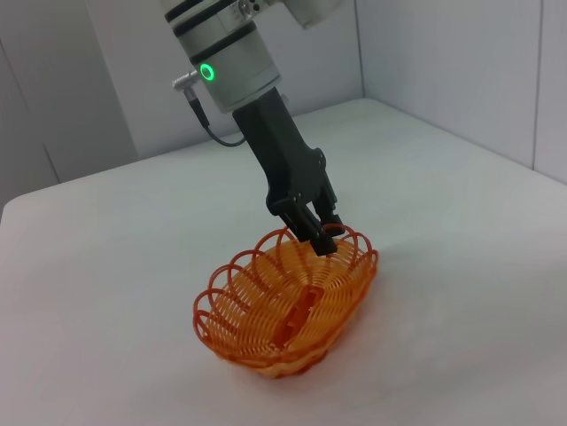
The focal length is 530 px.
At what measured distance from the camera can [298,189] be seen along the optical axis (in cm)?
40.6

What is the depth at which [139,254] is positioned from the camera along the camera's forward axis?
584 millimetres

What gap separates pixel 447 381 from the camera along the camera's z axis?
36.6 centimetres

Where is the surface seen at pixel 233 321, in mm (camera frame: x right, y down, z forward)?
(-45, 86, 427)

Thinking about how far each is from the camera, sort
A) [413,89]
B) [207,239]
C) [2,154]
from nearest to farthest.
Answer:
[207,239]
[413,89]
[2,154]

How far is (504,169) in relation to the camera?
60.7cm

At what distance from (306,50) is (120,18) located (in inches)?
11.20

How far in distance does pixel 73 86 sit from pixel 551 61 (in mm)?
868

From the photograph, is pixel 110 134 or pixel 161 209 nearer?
pixel 161 209

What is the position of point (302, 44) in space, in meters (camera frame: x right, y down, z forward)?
(0.021, -0.268, 0.854)

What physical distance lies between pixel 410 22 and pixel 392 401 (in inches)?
21.41

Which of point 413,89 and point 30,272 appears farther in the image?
point 413,89

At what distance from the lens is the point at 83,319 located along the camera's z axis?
49.9 centimetres

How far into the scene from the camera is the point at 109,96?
1.09m

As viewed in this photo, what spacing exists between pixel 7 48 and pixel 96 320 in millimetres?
729

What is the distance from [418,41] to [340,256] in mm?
394

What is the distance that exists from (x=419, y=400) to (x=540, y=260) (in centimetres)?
18.4

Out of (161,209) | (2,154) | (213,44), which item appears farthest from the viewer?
(2,154)

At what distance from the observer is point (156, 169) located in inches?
31.27

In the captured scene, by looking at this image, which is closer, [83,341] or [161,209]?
[83,341]

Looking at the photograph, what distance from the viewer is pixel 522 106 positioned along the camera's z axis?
0.58 meters

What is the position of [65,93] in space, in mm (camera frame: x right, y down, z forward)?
(-439, -236, 1060)

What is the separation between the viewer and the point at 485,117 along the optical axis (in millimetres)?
647
